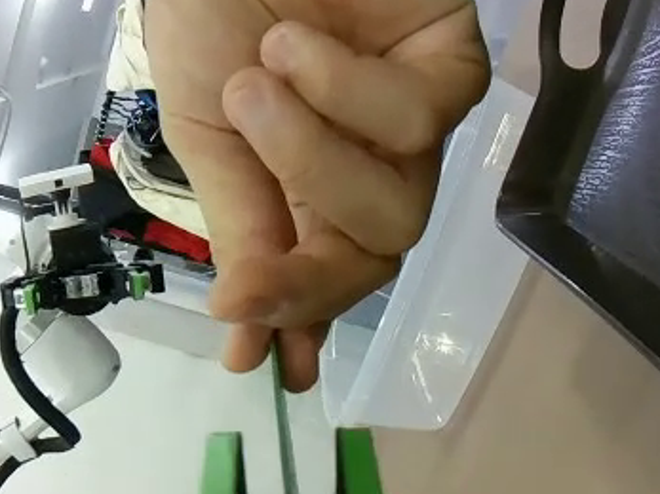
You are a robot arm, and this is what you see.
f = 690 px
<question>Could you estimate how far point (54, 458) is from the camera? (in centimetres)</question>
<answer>188.8 centimetres</answer>
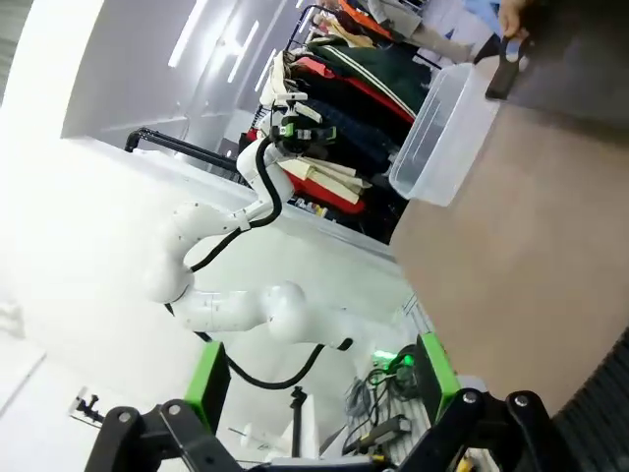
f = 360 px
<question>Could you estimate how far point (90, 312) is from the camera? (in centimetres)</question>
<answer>218.4 centimetres</answer>
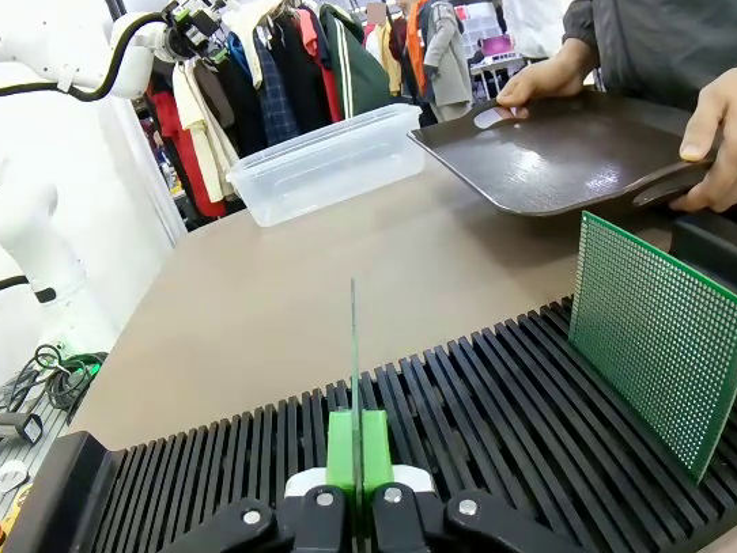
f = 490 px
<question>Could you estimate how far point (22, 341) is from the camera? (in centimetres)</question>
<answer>132.3 centimetres</answer>
